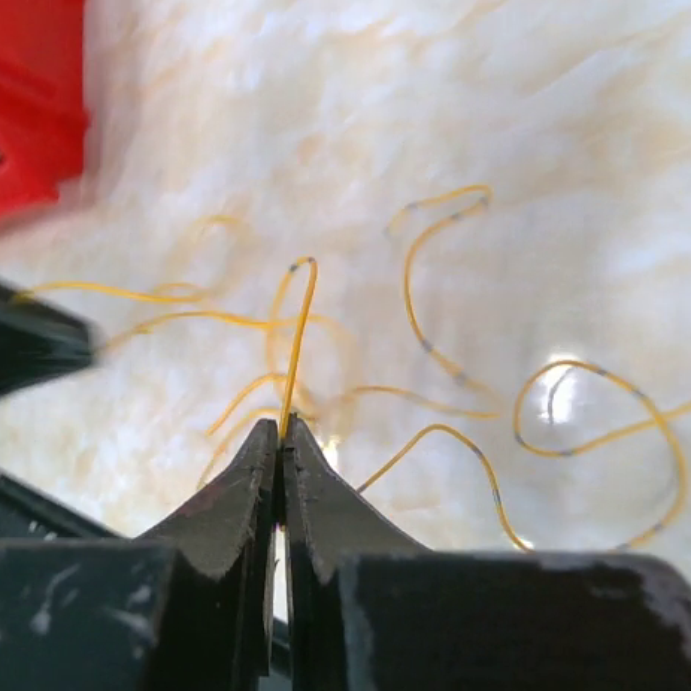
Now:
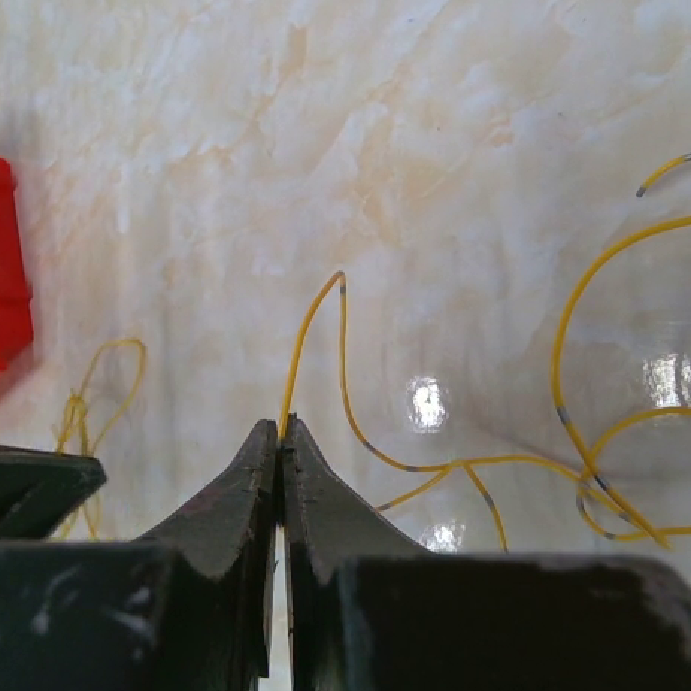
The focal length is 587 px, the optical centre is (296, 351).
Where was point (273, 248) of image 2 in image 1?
[459, 159]
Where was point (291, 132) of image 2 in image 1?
[516, 45]
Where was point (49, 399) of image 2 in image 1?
[94, 244]
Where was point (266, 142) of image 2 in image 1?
[479, 46]
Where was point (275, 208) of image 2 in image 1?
[472, 119]
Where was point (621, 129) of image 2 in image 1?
out of view
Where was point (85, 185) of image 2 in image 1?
[202, 22]
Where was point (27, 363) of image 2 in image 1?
[71, 199]
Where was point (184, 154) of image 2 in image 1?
[360, 27]
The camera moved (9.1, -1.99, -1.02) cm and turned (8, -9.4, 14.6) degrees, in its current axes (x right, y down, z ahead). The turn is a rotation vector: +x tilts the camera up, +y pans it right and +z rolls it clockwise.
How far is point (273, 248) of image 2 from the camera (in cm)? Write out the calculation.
Match in image 1: (459, 159)
Lens distortion: small
Corrected for the turn = (459, 159) rotated by (-8, 9.4, -14.6) degrees = (513, 191)
Parallax in x = 513 - 273 = 240 px
Pixels from centre = 513 - 296 = 217 px
Depth = (focal length * move right - pixels from centre * move ahead) / parallax = (587 * 9.1 - 217 * (-1.02)) / 240 = (5341.7 - (-221.34)) / 240 = 5563.04 / 240 = 23.2 cm
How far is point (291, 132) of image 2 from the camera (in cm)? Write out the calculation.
Match in image 1: (516, 45)
Lens distortion: small
Corrected for the turn = (516, 45) rotated by (-8, 9.4, -14.6) degrees = (536, 70)
Parallax in x = 536 - 291 = 245 px
Pixels from centre = 536 - 296 = 240 px
Depth = (focal length * move right - pixels from centre * move ahead) / parallax = (587 * 9.1 - 240 * (-1.02)) / 245 = (5341.7 - (-244.8)) / 245 = 5586.5 / 245 = 22.8 cm
